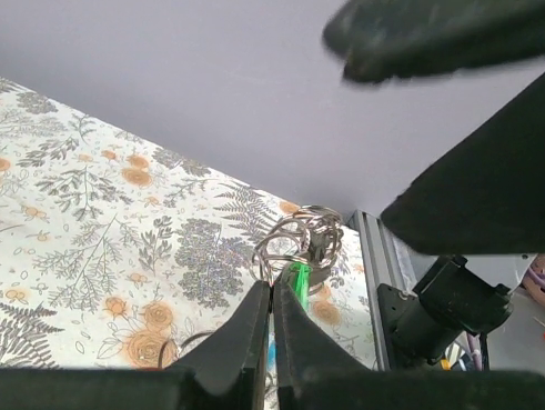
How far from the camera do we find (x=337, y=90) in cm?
69.5

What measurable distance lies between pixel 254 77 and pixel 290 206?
0.689 feet

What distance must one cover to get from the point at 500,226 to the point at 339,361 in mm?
38

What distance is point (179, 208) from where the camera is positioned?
0.564 meters

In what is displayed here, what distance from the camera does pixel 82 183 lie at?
0.523m

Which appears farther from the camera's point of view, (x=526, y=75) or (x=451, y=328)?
(x=526, y=75)

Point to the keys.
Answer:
[301, 282]

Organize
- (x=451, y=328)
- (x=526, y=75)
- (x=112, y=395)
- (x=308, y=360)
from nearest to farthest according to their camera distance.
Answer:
(x=112, y=395), (x=308, y=360), (x=451, y=328), (x=526, y=75)

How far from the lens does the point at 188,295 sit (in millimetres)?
441

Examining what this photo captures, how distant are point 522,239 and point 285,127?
2.200 feet

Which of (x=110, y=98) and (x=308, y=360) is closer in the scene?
(x=308, y=360)

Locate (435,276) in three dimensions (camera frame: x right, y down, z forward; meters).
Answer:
(0.173, 0.075, 0.449)

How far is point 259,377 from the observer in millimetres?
78

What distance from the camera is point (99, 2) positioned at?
0.660 meters

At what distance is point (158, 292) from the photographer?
42.7 cm

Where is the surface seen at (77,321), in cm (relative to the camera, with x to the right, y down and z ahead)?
(-16.6, 9.9, 36.1)

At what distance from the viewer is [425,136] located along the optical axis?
720mm

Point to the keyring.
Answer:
[301,233]

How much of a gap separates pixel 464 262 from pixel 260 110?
41.8 centimetres
